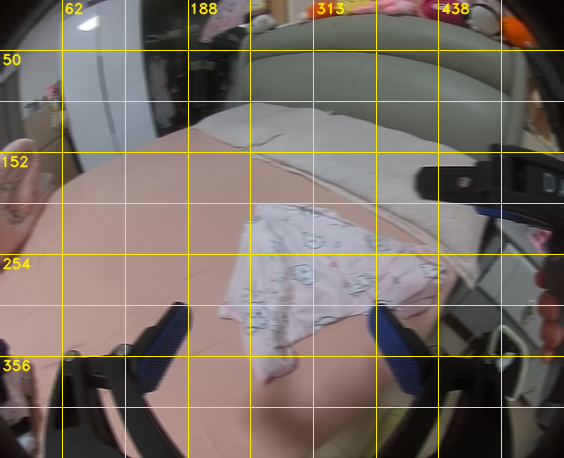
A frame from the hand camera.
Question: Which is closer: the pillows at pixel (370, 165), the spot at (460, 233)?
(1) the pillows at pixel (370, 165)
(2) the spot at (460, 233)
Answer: 2

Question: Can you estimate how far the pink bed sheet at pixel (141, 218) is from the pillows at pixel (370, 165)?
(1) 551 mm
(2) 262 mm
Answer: 1

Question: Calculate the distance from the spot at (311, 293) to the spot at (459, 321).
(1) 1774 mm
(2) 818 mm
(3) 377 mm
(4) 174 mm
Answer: 2

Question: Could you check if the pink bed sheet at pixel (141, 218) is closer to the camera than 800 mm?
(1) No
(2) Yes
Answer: 2

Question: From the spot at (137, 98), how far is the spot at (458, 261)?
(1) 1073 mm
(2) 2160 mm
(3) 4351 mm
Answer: 2

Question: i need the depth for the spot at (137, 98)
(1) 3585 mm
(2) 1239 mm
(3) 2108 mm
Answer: 2

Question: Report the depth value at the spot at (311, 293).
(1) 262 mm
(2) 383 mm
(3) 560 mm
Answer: 1

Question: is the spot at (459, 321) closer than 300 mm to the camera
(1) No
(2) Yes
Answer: 1

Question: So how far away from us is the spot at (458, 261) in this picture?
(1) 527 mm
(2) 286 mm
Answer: 2

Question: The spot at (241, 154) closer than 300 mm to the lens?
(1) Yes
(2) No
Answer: 2

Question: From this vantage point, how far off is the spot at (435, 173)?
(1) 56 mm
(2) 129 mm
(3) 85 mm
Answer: 3

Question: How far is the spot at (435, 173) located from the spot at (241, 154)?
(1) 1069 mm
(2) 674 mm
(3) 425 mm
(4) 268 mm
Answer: 2

